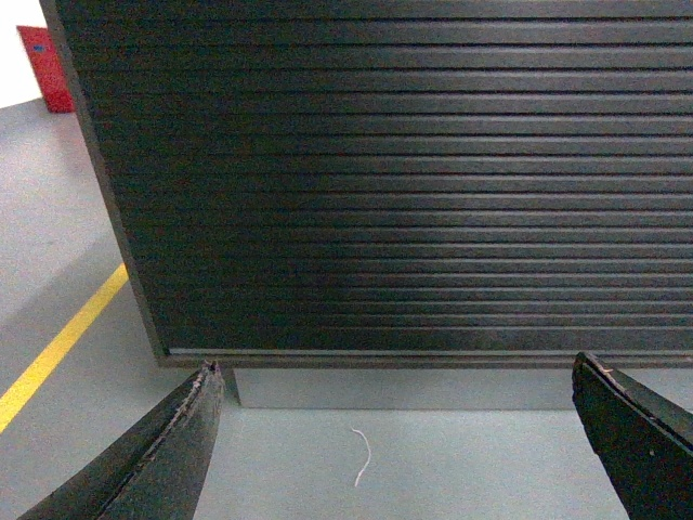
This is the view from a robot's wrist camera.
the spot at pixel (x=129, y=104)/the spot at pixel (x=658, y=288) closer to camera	The spot at pixel (x=129, y=104).
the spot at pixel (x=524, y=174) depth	51.6 cm.
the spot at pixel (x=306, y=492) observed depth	65.4 cm.
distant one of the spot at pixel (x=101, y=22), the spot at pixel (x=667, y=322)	The spot at pixel (x=667, y=322).
